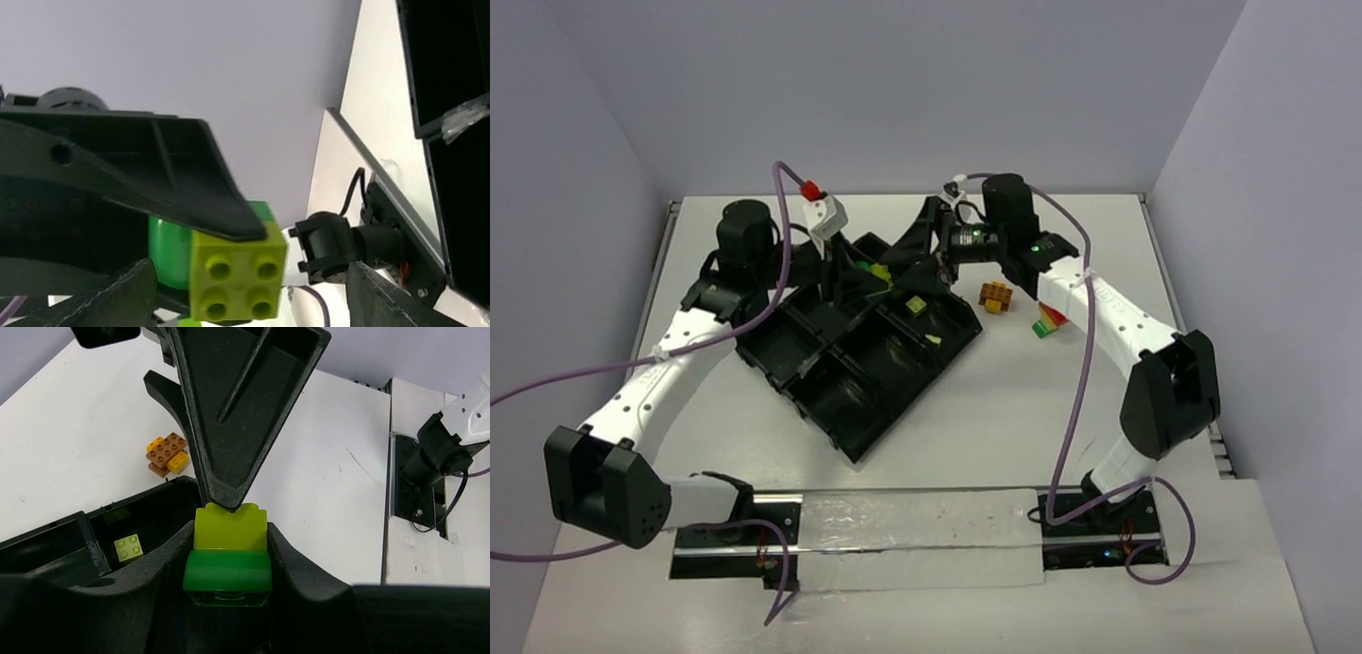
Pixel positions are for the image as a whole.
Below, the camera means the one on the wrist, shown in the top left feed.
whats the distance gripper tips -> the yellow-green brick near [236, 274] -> approx. 0.005 meters
